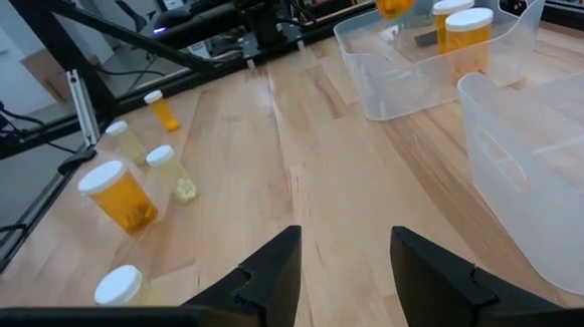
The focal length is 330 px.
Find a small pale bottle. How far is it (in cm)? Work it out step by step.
Pixel: (162, 159)
Opposite edges: (155, 149), (194, 197)
Apparent size = √((194 - 155)² + (197 - 149)²) = 62 px
Physical size ≈ 6.5 cm
Distance from the camera = focal length · physical size / apparent size = 330 · 6.5 / 62 = 34.6 cm
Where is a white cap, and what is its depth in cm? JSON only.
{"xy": [119, 285], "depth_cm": 19.5}
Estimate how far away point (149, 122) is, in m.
0.59
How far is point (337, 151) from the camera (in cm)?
34.4
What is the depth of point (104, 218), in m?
0.38
